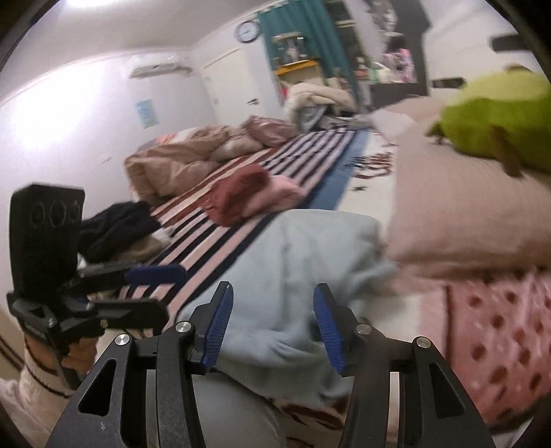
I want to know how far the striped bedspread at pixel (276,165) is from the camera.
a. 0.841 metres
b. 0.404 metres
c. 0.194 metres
a
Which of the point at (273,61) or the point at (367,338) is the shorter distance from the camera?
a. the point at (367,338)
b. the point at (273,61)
a
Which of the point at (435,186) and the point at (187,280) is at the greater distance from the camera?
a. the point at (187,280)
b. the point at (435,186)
a
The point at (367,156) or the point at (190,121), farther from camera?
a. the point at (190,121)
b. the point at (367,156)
a
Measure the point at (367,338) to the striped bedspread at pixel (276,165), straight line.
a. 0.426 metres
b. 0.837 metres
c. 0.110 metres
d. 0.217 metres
b
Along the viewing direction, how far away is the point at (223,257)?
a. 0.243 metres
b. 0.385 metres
b
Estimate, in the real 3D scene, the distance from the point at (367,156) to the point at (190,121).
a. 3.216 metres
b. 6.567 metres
a
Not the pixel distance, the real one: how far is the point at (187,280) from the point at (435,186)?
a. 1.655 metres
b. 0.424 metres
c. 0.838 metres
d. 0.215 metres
b
